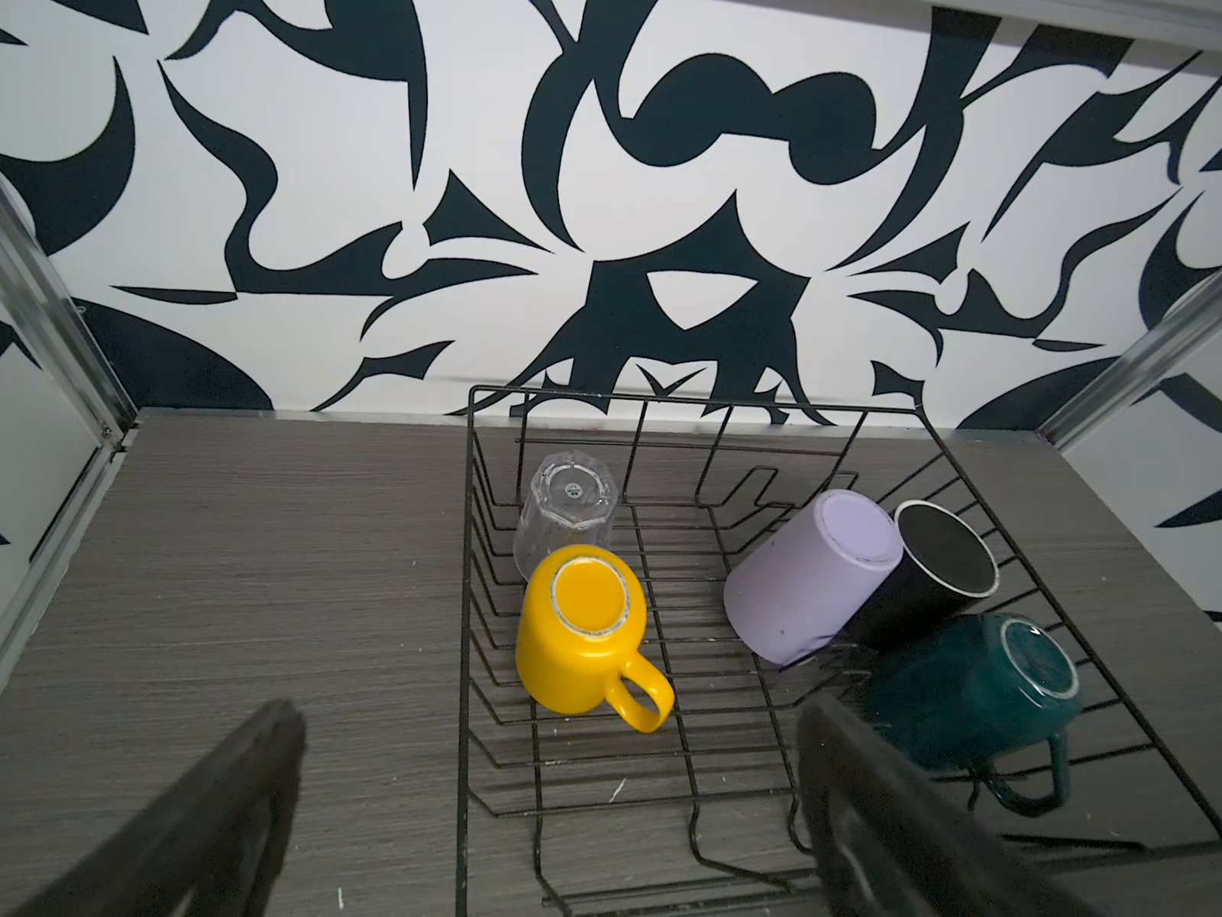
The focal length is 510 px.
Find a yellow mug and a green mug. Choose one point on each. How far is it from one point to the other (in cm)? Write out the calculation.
Yellow mug: pixel (583, 619), depth ≈ 30.9 cm
Green mug: pixel (976, 692), depth ≈ 32.6 cm
Gap in the image plane ≈ 25.7 cm
Depth gap = 32.6 - 30.9 = 1.7 cm
Distance = √(gap in the image plane² + depth gap²) = √(25.7² + 1.7²) = 25.8 cm
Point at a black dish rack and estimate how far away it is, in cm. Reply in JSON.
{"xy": [660, 823], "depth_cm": 35.3}
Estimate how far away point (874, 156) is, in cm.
45.4
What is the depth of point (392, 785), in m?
0.34
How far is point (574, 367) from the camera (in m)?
0.57
